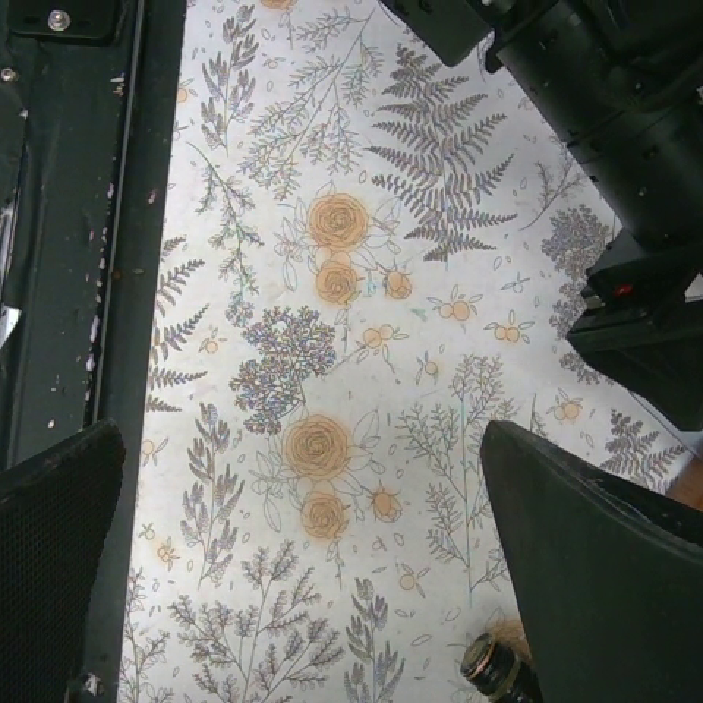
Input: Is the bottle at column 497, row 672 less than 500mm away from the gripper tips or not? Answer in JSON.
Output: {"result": true}
